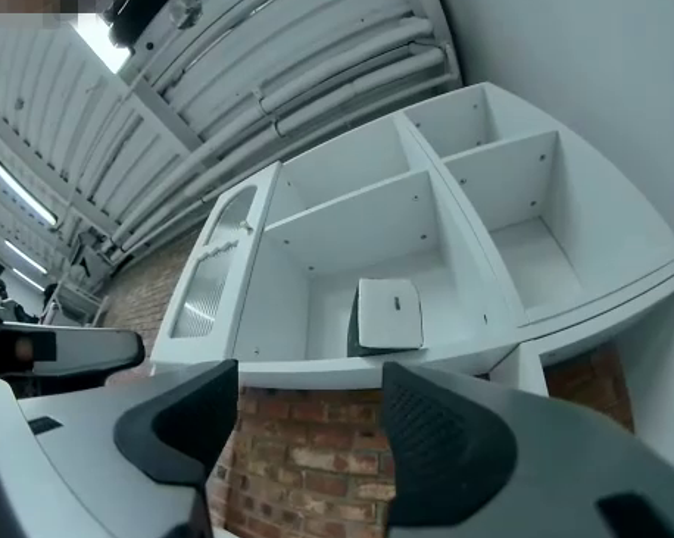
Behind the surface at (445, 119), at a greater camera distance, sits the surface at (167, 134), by 62 cm.
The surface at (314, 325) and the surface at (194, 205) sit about 154 cm from each other.
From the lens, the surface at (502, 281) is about 24 cm away.
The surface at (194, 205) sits 150 cm from the camera.
